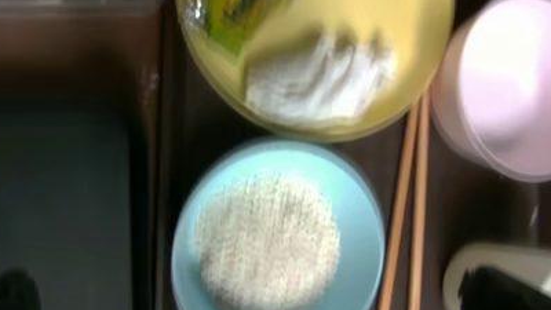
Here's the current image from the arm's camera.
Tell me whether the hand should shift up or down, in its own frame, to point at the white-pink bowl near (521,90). down
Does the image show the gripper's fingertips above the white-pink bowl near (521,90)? no
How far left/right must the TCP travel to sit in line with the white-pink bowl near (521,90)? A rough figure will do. 8 inches right
